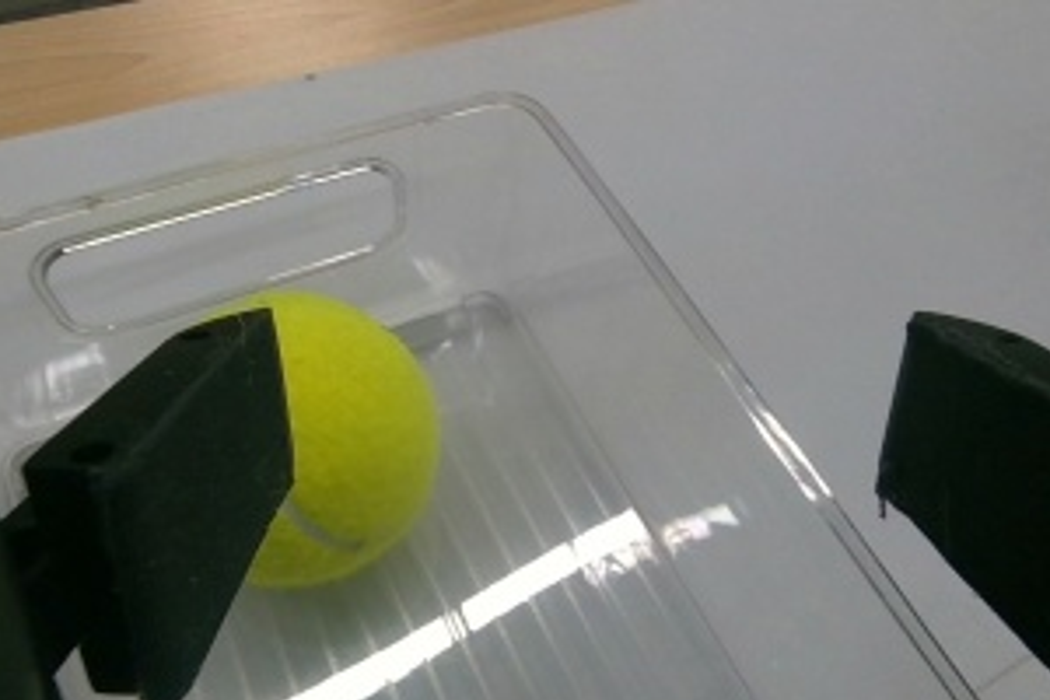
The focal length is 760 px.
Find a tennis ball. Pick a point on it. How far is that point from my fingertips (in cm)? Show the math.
Where the fingertips would meet: at (572, 387), depth ≈ 10.8 cm
Tennis ball: at (362, 400), depth ≈ 16.3 cm
Ahead = object depth - fingertip depth = 16.3 - 10.8 = 5.5 cm
Right of the fingertips ≈ -4.3 cm
Down from the fingertips ≈ 0.0 cm
Total distance = sqrt(ahead^2 + right^2 + down^2) = sqrt(5.5^2 + (-4.3)^2 + 0.0^2) = 7.0 cm
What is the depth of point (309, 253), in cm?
24.8
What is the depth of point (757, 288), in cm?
26.5
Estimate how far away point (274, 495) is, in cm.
10.0
